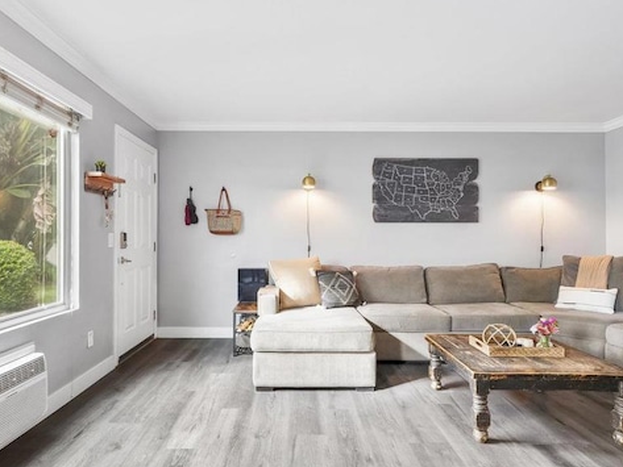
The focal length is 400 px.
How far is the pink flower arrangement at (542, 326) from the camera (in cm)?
263.0
